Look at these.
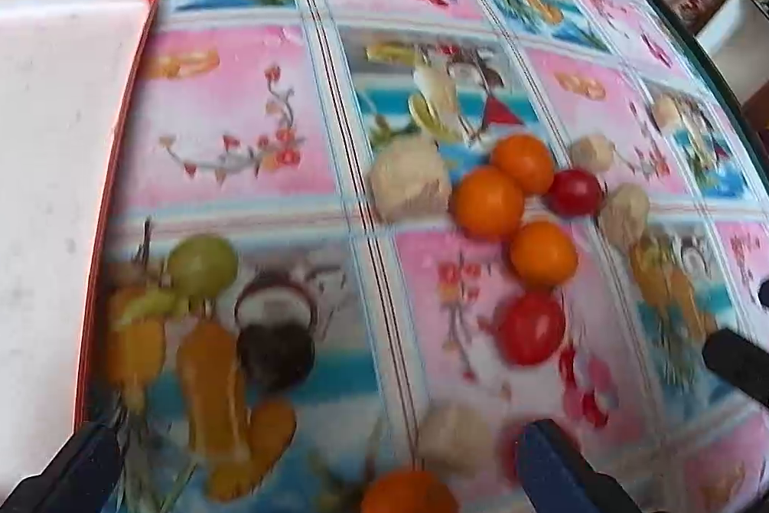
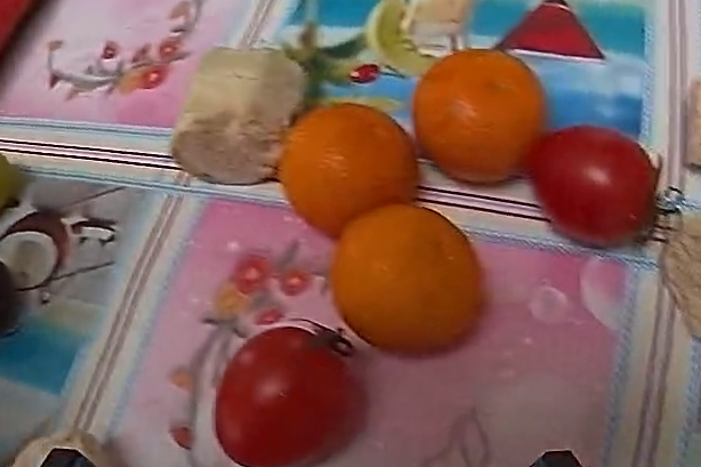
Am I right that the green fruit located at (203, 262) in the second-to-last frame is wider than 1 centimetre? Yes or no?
Yes
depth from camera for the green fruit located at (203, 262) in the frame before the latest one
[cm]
17.2
